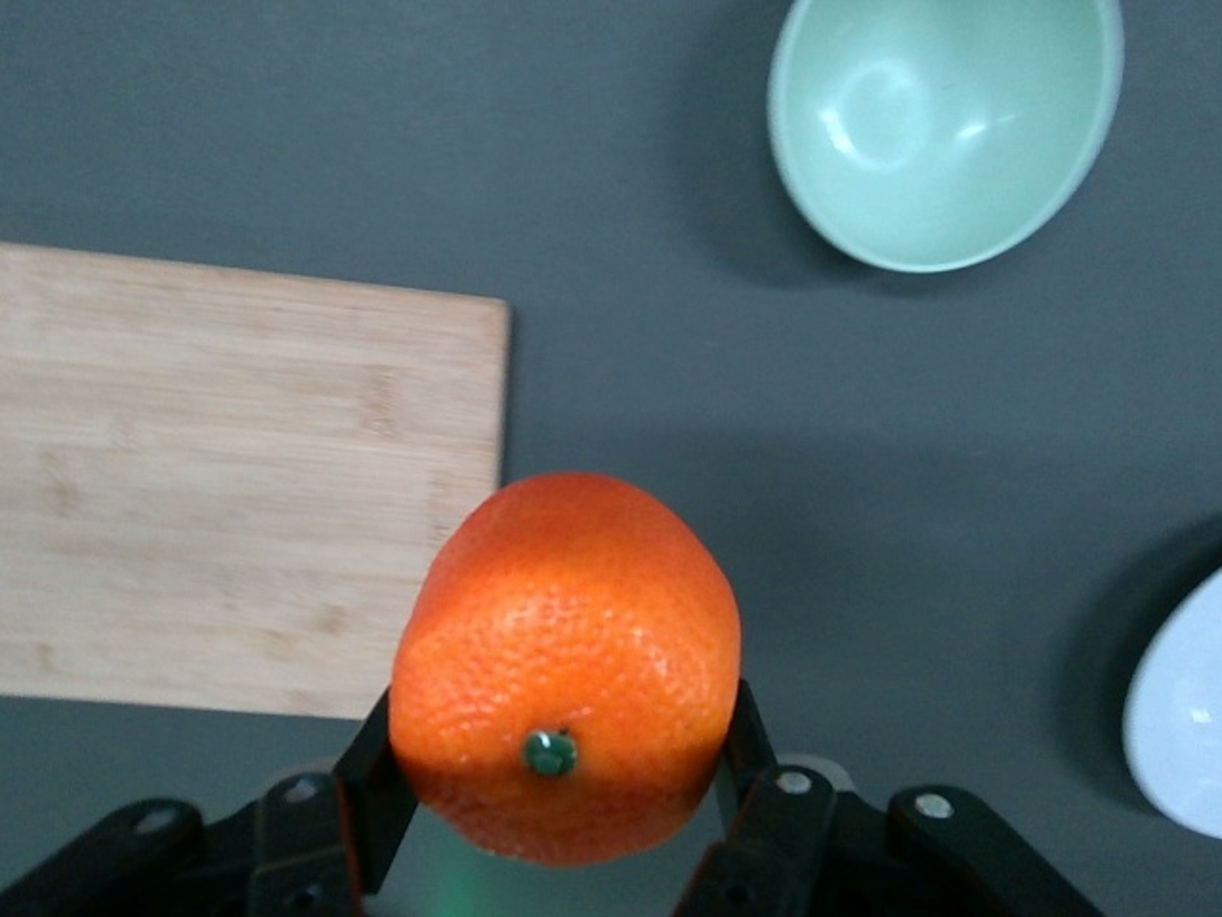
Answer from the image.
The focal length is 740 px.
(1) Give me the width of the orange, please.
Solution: roughly 5.7 cm
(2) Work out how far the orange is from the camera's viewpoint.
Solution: roughly 11.4 cm
